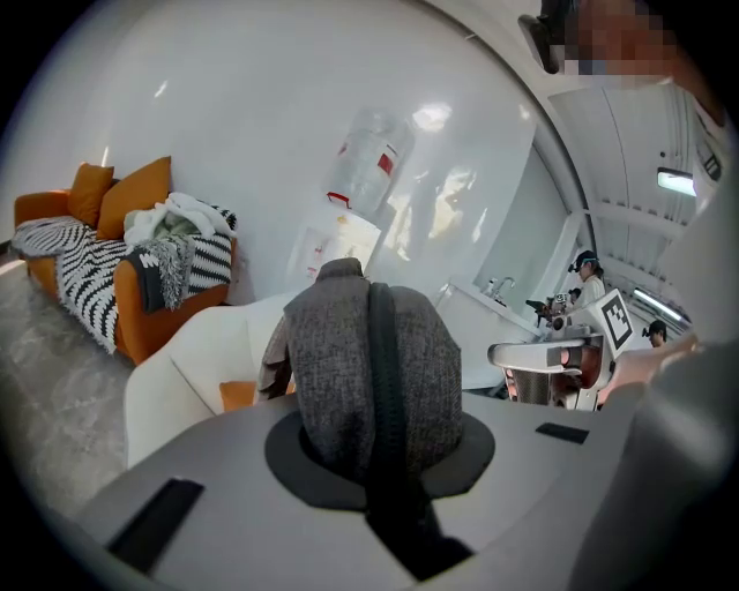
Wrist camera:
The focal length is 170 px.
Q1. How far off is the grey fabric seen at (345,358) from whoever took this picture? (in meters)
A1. 0.056 m

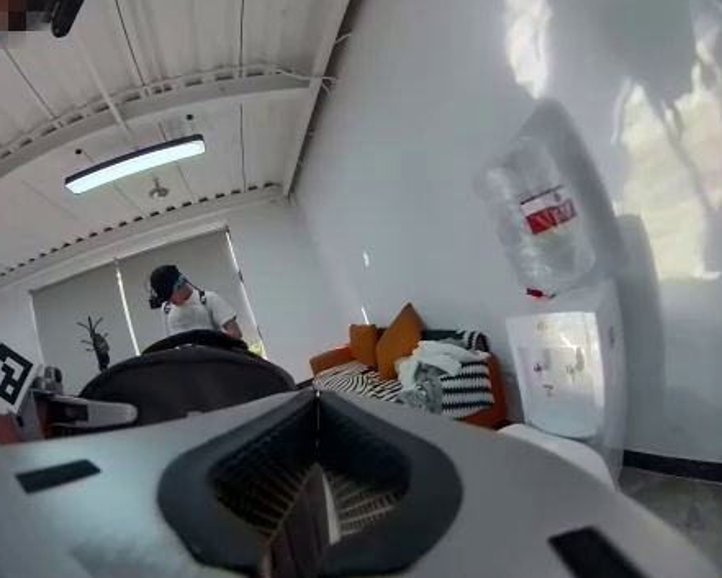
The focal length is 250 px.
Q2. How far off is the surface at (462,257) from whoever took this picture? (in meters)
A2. 1.234 m

